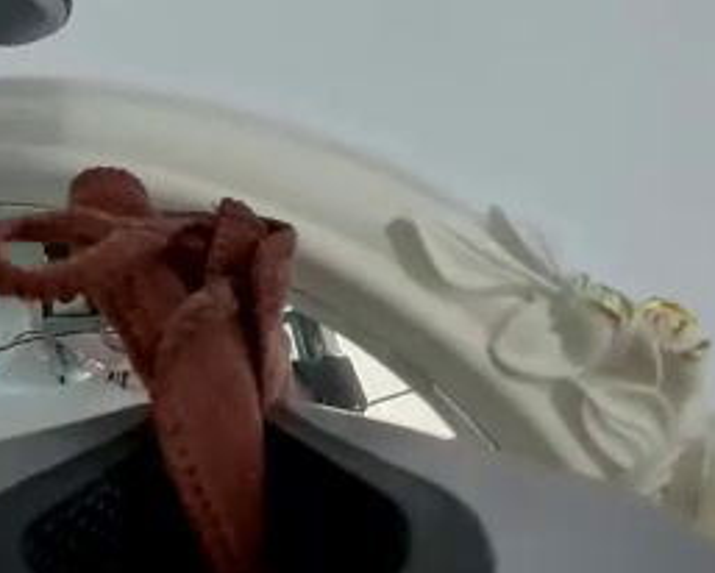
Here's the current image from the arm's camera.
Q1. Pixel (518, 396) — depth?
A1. 13.0 centimeters

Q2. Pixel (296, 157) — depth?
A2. 13.6 centimeters

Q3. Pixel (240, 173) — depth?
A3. 13.0 centimeters

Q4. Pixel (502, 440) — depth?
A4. 14.3 centimeters

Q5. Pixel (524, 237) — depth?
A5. 13.7 centimeters

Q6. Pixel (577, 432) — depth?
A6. 12.8 centimeters

